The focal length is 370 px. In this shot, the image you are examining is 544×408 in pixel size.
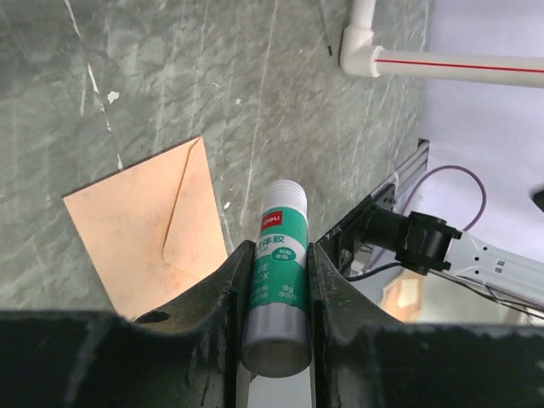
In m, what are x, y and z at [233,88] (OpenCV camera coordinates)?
(-0.032, -0.098, 0.317)

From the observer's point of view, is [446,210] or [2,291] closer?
[2,291]

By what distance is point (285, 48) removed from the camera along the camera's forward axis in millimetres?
352

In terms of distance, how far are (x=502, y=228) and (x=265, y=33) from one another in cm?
68.9

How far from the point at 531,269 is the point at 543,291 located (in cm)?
3.1

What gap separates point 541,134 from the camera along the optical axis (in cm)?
63.1

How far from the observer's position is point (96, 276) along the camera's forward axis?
0.269 metres

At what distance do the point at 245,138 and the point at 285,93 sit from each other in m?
0.068

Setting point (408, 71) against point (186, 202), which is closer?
point (186, 202)

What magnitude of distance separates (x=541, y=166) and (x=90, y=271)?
2.471ft

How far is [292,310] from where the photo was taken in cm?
10.4

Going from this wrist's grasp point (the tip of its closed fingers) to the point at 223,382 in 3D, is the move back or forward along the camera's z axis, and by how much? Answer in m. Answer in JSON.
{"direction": "back", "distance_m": 0.066}

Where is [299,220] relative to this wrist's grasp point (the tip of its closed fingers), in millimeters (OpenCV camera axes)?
(6, -12, -8)

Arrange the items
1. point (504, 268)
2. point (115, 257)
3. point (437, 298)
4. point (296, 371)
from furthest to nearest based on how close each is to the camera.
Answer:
1. point (437, 298)
2. point (504, 268)
3. point (115, 257)
4. point (296, 371)

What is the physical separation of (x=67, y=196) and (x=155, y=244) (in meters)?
0.080

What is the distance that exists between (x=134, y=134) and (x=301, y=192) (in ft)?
0.506

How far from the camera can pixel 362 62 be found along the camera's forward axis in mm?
401

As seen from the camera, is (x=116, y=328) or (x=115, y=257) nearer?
(x=116, y=328)

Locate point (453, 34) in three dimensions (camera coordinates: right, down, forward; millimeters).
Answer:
(337, -316, 656)

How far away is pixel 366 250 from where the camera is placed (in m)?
0.632

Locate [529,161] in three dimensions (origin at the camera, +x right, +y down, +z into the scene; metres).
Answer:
(0.492, -0.082, 0.663)

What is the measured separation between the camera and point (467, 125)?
2.328 ft

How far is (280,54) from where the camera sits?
1.146ft

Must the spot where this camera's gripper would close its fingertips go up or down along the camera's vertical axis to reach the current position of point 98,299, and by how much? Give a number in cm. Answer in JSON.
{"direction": "down", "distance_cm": 5.1}

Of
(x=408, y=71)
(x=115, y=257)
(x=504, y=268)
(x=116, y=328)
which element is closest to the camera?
(x=116, y=328)

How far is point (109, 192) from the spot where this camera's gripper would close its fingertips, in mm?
160

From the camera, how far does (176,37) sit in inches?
10.39
